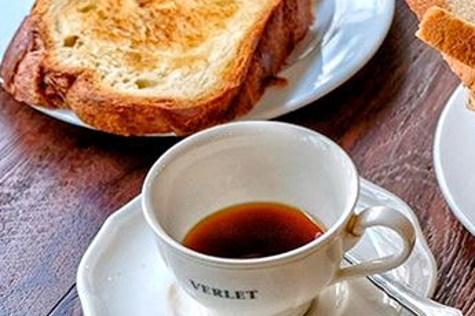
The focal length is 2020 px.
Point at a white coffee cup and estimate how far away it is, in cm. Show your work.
Pixel: (274, 182)
Edge pixels: (142, 193), (409, 253)
Size in pixels = √((409 − 142)² + (253 − 193)²) = 274 px
Physical size ≈ 11.3 cm
Distance = focal length × physical size ÷ size in pixels = 2020 × 11.3 ÷ 274 = 83.3 cm
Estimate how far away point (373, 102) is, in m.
0.958
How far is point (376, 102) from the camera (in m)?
0.958
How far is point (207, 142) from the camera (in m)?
0.843
